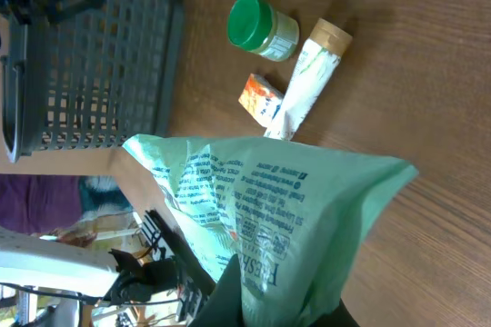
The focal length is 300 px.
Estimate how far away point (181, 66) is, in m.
0.665
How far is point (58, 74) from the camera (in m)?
0.509
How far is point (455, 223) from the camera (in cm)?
28.9
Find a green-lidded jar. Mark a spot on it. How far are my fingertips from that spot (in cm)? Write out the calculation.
Where the fingertips would meet: at (270, 270), depth ≈ 9.5 cm
Green-lidded jar: at (262, 30), depth ≈ 37.7 cm
Forward = object depth - fingertip depth = 37.7 - 9.5 = 28.2 cm
Right of the fingertips ≈ -1.1 cm
Down from the fingertips ≈ -20.4 cm
Distance = √(forward² + right² + down²) = √(28.2² + (-1.1)² + (-20.4)²) = 34.8 cm
